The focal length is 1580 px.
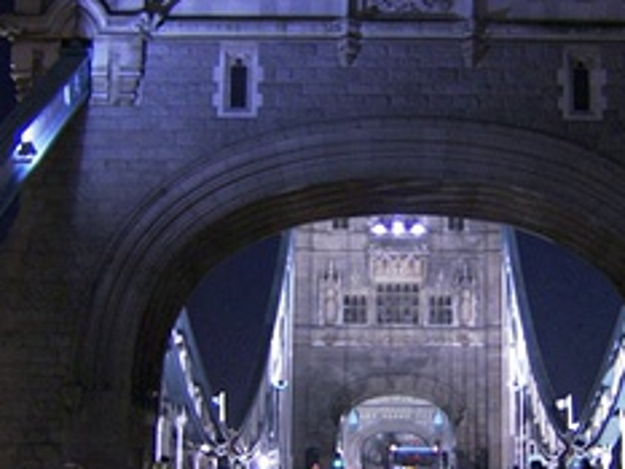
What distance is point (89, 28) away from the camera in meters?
29.6

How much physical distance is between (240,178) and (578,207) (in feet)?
20.7

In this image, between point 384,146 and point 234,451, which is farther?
point 234,451

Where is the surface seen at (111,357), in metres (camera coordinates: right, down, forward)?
(-3.62, 2.23, 28.92)

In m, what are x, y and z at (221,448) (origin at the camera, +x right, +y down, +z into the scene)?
(-3.95, 9.35, 69.43)

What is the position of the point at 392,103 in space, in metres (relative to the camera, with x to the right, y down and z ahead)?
(1.49, -2.44, 29.29)

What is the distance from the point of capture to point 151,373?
1230 inches

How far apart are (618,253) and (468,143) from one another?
14.4 ft

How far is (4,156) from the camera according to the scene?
26.6 m

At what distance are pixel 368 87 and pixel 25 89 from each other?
21.0 ft

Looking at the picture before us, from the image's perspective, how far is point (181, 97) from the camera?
2960cm

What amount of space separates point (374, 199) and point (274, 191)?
3027 millimetres

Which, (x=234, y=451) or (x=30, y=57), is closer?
(x=30, y=57)

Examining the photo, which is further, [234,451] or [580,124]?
[234,451]

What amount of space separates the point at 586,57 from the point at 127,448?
1114cm

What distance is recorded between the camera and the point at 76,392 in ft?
93.0

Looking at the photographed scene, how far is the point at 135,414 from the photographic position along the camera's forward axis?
3000cm

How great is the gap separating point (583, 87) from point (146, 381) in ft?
33.1

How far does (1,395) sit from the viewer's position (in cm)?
2875

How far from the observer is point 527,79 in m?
29.3

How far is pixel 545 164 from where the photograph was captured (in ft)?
95.4
